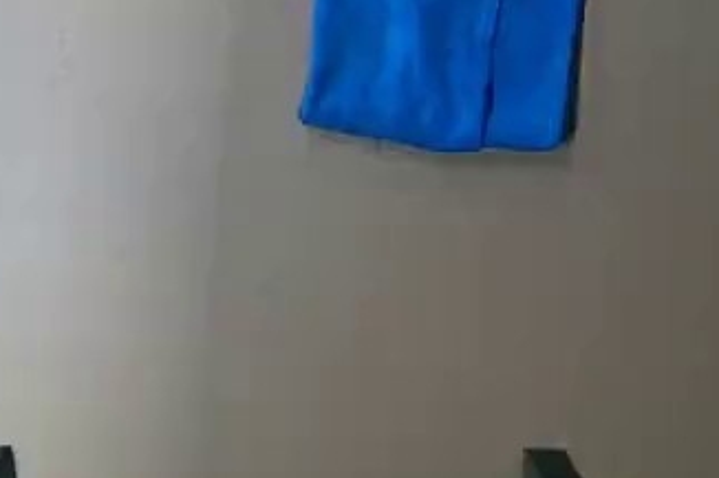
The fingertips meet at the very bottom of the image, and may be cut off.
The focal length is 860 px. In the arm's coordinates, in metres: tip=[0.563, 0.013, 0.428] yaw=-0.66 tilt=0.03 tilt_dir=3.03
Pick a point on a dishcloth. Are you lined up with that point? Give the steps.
Dishcloth: at (446, 27)
Going straight down, the gripper lands at: (330, 155)
Gap right in the picture ~ 0.076 m
Gap up in the picture ~ 0.084 m
Picture right, in the arm's axes = (cos(yaw), sin(yaw)) = (cos(-0.66), sin(-0.66)) = (0.790, -0.613)
Picture up, in the arm's axes = (-sin(yaw), cos(yaw)) = (0.613, 0.790)
Move = gap right * picture right + gap up * picture up = 0.076 * (0.790, -0.613) + 0.084 * (0.613, 0.790) = (0.112, 0.020) m
Target = tip + move = (0.563, 0.013) + (0.112, 0.020) = (0.675, 0.033) m
Distance to move = sqrt(0.112**2 + 0.020**2) = 0.114 m
Lined up (within 0.02 m)? 0.114 >= 0.02, so no
